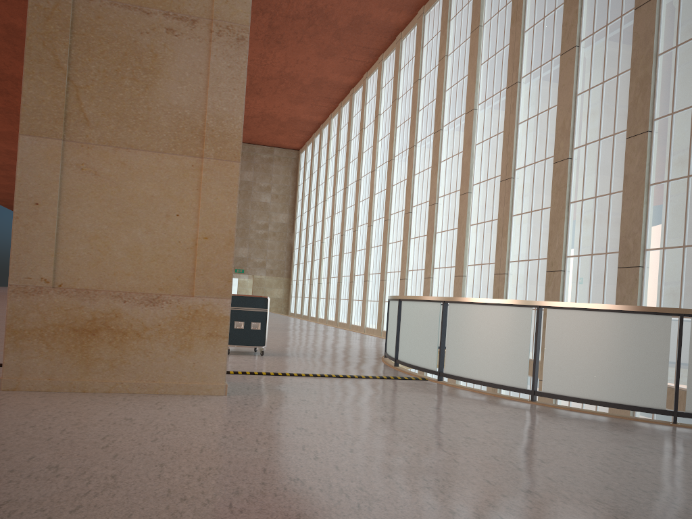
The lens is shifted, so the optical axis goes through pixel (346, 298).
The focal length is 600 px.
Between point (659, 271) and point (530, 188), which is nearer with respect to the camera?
point (659, 271)

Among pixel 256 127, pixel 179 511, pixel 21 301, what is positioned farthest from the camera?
pixel 256 127

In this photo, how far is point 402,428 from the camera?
7475 mm

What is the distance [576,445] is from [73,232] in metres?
7.25

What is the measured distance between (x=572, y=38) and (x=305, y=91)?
29.7m

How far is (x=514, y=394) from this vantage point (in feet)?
68.5

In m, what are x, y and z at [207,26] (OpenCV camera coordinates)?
(-2.06, -4.05, 8.90)

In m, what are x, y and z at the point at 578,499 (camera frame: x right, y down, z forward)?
(1.96, 1.69, 5.03)

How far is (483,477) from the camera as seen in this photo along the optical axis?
5497 mm

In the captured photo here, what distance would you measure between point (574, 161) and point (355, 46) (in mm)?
22655

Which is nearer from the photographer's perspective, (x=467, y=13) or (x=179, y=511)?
(x=179, y=511)

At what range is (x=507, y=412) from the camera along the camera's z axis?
9.17 metres

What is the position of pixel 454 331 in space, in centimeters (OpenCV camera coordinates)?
(218, 66, 1204)

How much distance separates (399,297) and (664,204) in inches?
277

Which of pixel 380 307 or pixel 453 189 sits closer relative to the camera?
pixel 453 189

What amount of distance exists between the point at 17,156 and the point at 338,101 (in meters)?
41.7

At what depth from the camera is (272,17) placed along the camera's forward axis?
111ft

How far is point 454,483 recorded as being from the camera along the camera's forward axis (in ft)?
17.2

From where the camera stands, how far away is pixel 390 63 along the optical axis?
36549 millimetres

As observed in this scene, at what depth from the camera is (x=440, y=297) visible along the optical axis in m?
12.4

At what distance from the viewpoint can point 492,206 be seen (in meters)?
23.2

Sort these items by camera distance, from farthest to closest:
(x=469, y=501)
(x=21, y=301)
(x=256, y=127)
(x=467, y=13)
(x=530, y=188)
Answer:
(x=256, y=127)
(x=467, y=13)
(x=530, y=188)
(x=21, y=301)
(x=469, y=501)

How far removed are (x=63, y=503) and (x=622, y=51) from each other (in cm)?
1798
